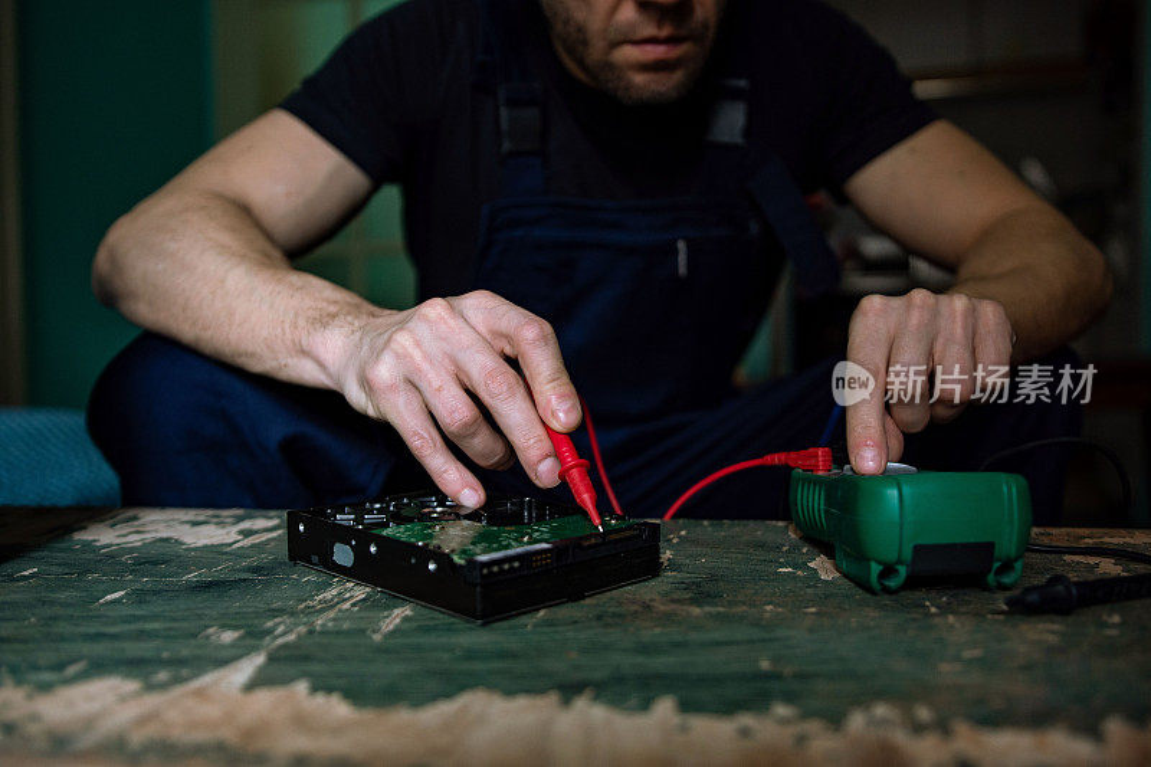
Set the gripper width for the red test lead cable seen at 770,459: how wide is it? 0.003 metres
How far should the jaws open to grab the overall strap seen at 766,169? 0.034 metres
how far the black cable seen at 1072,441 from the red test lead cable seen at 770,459 0.153 metres
